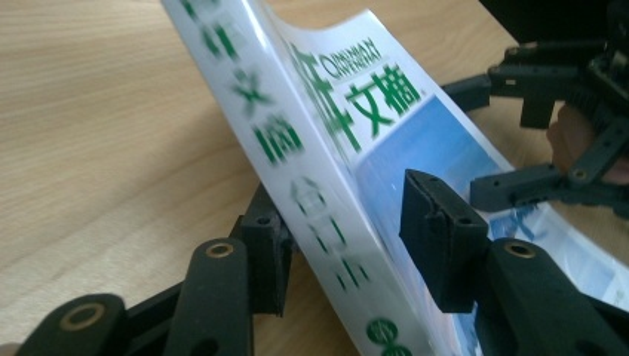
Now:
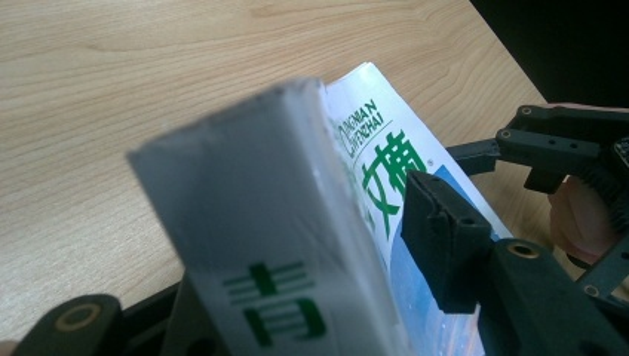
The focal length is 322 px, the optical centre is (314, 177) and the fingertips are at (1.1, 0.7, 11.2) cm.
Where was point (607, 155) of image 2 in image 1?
[584, 73]
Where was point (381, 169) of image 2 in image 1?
[376, 90]
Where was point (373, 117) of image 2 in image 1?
[370, 52]
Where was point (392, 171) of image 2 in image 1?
[388, 93]
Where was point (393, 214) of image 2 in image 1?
[385, 124]
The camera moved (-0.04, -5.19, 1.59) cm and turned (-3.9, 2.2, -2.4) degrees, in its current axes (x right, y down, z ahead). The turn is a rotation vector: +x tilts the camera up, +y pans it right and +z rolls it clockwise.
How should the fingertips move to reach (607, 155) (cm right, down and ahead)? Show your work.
Match in image 1: (584, 73)
Lens distortion: small
Without the rotation = (584, 73) rotated by (3.9, -2.2, 2.4) degrees = (574, 63)
Parallax in y = 63 − 155 = -92 px
Pixels from centre = 63 − 177 = -114 px
Depth = (focal length × move down − pixels from centre × move ahead) ÷ parallax = (322 × (-5.19) − (-114) × 1.59) ÷ (-92) = (-1671.18 − (-181.26)) ÷ (-92) = -1489.92 ÷ (-92) = 16.2 cm
Right of the camera ≈ 14.9 cm
Down from the camera ≈ -1.1 cm
Offset = (right, down, depth) − fingertips = (14.9, -1.1, 16.2) − (1.1, 0.7, 11.2) = (13.8, -1.8, 5.0) cm
If I closed now, would that point be between the fingertips? no
